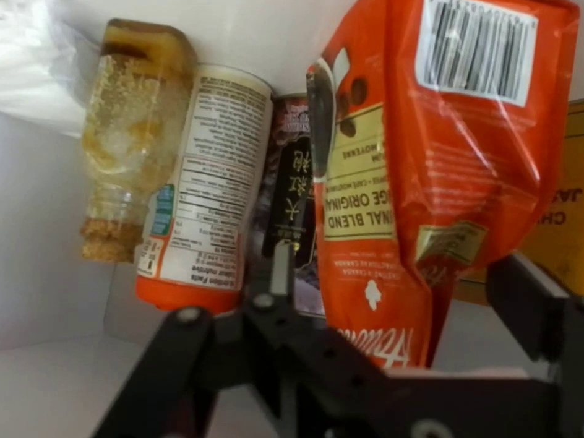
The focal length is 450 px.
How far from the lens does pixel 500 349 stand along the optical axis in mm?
287

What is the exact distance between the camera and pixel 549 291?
0.130 meters

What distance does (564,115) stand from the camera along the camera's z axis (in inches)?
5.76

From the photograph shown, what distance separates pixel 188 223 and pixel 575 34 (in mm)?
198

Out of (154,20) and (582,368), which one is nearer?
(582,368)

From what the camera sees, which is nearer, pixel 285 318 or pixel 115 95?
pixel 285 318

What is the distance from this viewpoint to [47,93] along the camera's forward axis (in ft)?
0.815

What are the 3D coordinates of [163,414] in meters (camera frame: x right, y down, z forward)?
(-0.023, 0.035, 0.082)

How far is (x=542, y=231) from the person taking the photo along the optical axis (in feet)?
0.740

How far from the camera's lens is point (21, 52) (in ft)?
0.737

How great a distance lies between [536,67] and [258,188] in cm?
17.7

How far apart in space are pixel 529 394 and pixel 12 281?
340 millimetres

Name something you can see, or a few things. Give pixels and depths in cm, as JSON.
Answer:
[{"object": "cork bottle", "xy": [132, 125], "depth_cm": 22.6}, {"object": "orange-lidded can", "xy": [206, 181], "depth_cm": 25.9}]

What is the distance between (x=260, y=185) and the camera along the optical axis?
0.290 metres

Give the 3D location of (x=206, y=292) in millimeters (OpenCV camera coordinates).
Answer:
(-47, 41, 253)

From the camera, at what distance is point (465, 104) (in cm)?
14.2

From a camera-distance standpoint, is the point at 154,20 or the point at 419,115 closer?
the point at 419,115
